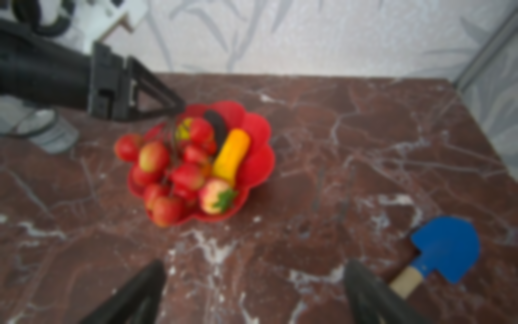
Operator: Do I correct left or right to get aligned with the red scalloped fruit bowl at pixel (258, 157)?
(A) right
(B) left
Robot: A
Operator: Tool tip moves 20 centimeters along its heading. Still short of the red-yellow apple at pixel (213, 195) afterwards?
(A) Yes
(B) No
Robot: B
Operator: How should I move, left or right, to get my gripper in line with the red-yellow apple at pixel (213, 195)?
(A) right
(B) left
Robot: B
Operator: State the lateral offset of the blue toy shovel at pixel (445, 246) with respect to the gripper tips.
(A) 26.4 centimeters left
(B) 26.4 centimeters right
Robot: B
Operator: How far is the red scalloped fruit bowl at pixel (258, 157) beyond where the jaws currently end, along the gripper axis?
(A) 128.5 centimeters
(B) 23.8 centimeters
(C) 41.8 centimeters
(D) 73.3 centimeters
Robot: B
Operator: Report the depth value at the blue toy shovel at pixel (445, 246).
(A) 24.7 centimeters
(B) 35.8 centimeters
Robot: A
